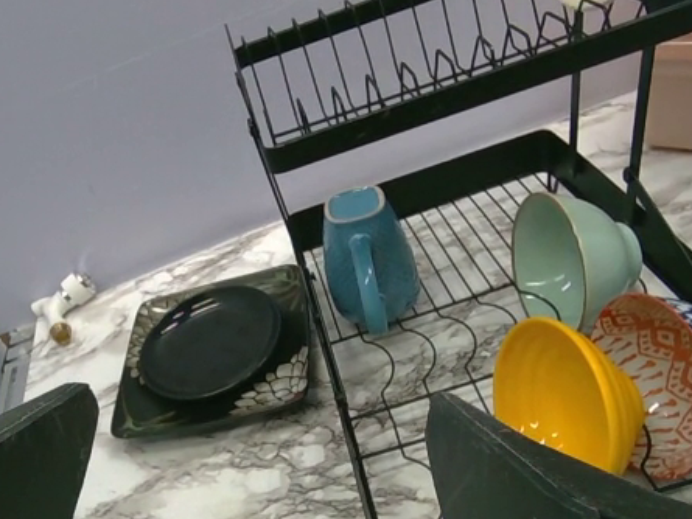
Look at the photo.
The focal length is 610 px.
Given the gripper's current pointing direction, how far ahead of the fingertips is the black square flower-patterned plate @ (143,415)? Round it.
23 cm.
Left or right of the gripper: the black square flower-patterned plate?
Left.
